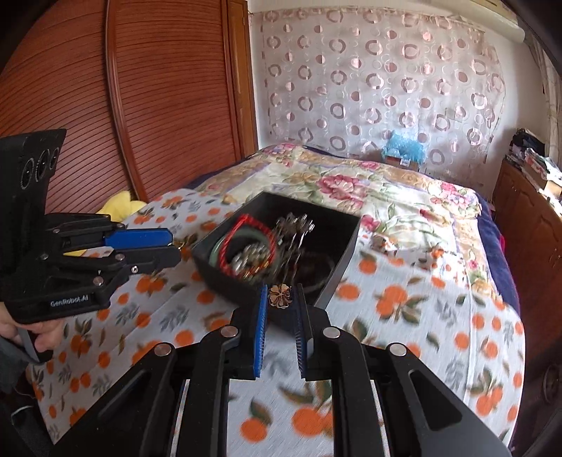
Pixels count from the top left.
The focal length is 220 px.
Query: Which one is more in the foreground, the point at (403, 219) or the point at (448, 313)?
[A] the point at (403, 219)
[B] the point at (448, 313)
Result: [B]
Query: camera to the point at (297, 64) distance pls
[A] 44.4 cm
[B] 67.1 cm
[C] 101.4 cm
[D] 153.3 cm
Result: [D]
Query: Measure the point at (325, 415) to the point at (297, 64), straight line.
[A] 998.5 cm
[B] 606.5 cm
[C] 223.8 cm
[D] 368.5 cm
Result: [C]
Query: For this photo, is the point at (325, 415) or the point at (431, 159) closer to the camera?
[A] the point at (325, 415)
[B] the point at (431, 159)
Result: [A]
Query: Quick one: the point at (446, 254) or the point at (346, 121), which is farther out from the camera?
[A] the point at (446, 254)
[B] the point at (346, 121)
Result: [B]
Query: If you stretched a string from the point at (446, 254) straight to the point at (448, 313), how long would it be?
[A] 368.1 cm
[B] 42.4 cm
[C] 87.2 cm
[D] 179.2 cm
Result: [B]
